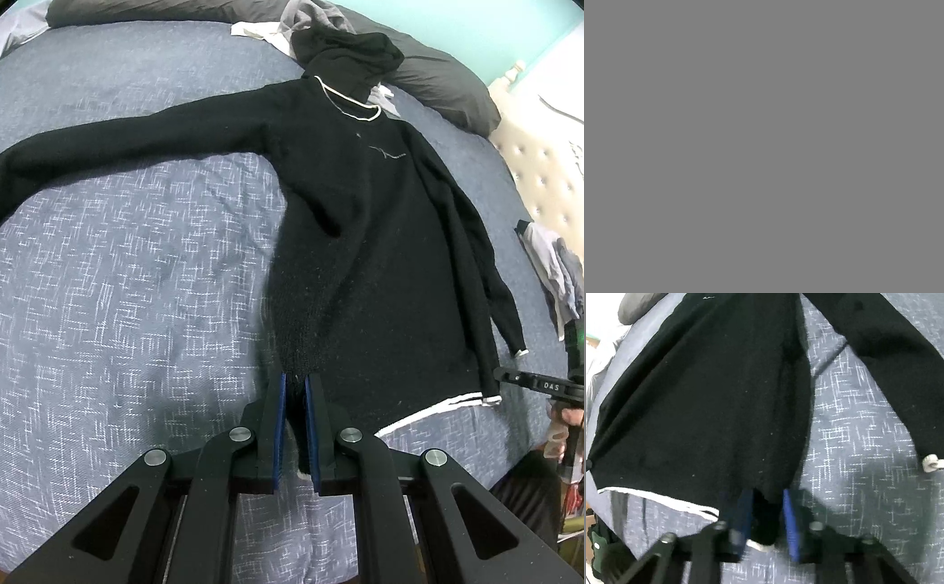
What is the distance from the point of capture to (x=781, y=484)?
0.129 meters

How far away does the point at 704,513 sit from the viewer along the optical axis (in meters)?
0.149

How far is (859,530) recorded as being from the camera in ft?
0.331

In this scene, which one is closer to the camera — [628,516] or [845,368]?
[845,368]

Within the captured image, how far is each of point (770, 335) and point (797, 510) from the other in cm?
18.5

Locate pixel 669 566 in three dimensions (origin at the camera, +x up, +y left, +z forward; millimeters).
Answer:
(-53, 41, 49)

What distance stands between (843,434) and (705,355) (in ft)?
0.688

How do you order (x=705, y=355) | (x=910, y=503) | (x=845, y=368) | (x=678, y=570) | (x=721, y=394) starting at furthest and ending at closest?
(x=705, y=355), (x=721, y=394), (x=845, y=368), (x=910, y=503), (x=678, y=570)

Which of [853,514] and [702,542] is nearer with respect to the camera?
[702,542]

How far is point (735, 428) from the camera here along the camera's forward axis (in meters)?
0.157

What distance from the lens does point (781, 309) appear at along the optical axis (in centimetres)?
18.6

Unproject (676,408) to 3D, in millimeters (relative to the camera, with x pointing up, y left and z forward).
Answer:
(41, 118, 207)

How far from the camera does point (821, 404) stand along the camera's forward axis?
150 millimetres

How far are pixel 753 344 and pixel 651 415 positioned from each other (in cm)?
18.7

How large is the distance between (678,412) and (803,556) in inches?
8.38

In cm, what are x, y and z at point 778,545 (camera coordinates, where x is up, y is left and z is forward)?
(-8.9, -1.1, 12.4)

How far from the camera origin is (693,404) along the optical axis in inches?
7.76

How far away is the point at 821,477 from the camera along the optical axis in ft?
0.423

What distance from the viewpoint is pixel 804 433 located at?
0.142 metres

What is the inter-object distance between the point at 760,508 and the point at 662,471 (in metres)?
0.137

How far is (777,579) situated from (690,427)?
18.4 centimetres

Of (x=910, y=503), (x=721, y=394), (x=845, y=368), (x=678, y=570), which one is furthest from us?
(x=721, y=394)
